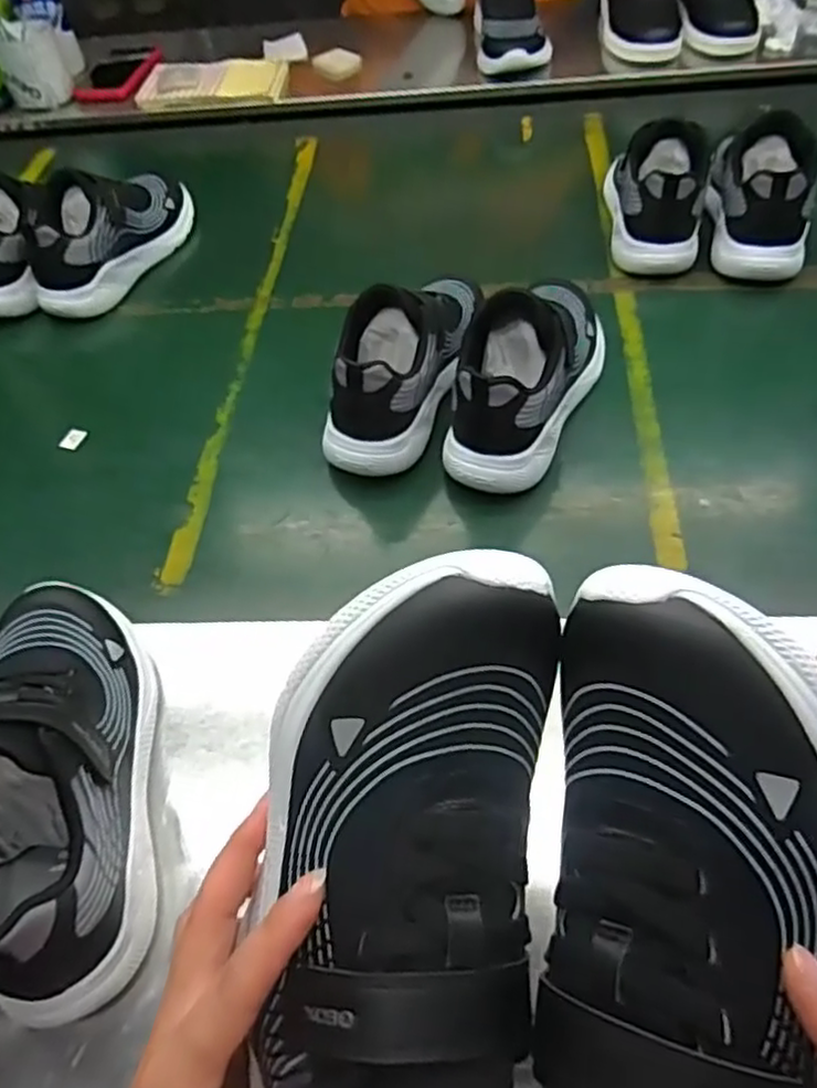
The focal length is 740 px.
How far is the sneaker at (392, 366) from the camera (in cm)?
58.2
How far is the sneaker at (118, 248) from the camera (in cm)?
73.3
